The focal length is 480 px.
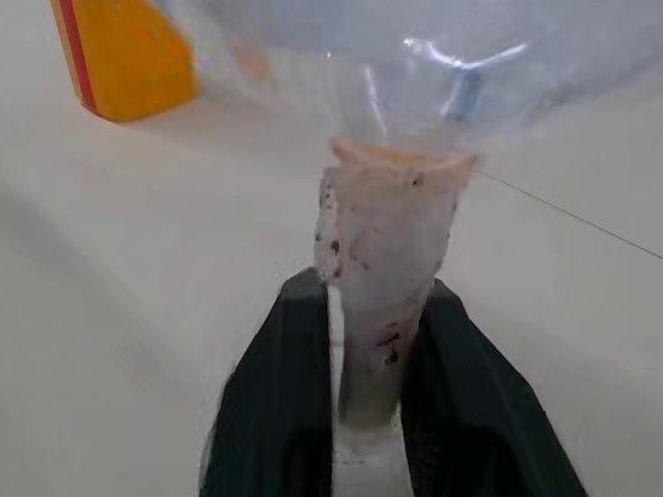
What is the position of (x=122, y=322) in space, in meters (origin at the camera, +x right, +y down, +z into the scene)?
(-0.060, 0.021, 0.134)

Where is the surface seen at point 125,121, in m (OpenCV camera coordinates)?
(-0.105, -0.064, 0.234)

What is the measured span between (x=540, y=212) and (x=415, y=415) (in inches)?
5.83

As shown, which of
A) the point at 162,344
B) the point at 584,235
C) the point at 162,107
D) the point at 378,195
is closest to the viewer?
the point at 378,195

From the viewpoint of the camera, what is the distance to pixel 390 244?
0.063 m

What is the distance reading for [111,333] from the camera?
131 mm

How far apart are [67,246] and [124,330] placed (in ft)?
0.154

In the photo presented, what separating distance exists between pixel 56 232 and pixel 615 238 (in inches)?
8.21

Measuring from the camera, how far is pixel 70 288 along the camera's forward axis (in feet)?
0.467

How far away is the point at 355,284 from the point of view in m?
0.067

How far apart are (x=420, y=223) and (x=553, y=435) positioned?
0.033m

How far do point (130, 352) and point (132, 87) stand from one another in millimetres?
155

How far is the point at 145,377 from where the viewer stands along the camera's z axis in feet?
0.391

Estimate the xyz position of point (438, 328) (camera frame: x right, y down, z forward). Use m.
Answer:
(0.016, 0.012, 0.072)

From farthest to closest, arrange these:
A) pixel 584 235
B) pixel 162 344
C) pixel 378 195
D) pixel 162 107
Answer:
pixel 162 107 → pixel 584 235 → pixel 162 344 → pixel 378 195

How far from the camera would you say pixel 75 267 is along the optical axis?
150mm

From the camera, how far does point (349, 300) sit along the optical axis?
6.8 centimetres

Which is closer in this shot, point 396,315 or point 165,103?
point 396,315

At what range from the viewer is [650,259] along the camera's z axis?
18.1cm

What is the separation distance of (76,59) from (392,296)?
21.8 cm

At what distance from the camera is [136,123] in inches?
9.16

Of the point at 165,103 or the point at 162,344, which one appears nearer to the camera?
the point at 162,344

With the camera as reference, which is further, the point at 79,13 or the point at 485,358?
the point at 79,13
